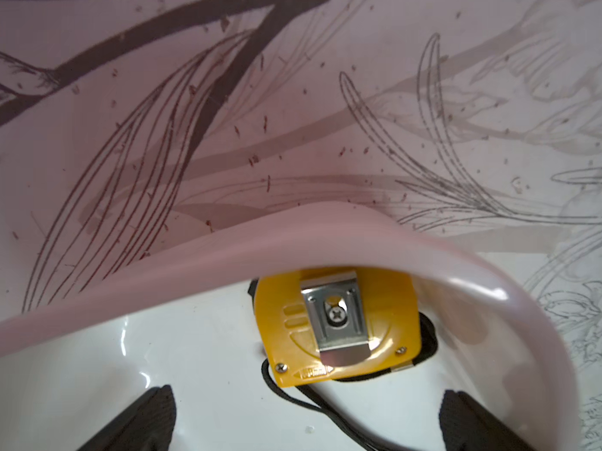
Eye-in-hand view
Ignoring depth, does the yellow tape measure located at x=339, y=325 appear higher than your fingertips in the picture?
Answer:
Yes.
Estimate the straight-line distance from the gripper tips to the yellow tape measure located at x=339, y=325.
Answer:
Estimated at 1.0 inches.
